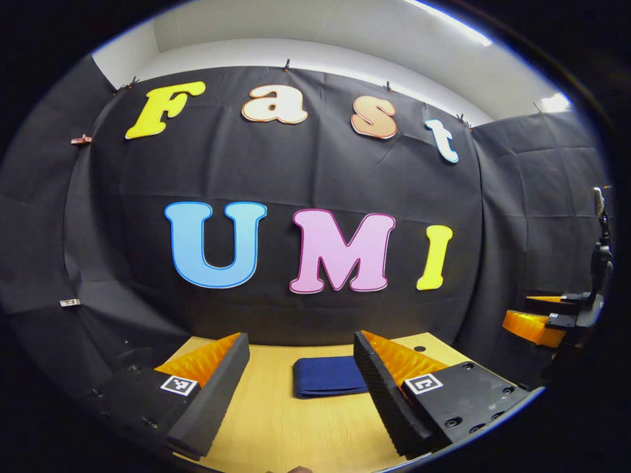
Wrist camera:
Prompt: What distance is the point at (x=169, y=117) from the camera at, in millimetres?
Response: About 536 mm.

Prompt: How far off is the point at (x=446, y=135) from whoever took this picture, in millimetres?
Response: About 836 mm.

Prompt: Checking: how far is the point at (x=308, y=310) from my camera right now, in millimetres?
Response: About 703 mm.

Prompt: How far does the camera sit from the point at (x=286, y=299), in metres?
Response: About 0.676 m.

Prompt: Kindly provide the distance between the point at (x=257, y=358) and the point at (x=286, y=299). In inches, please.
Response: About 12.5 in.

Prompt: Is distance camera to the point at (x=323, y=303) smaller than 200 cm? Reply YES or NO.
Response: YES.

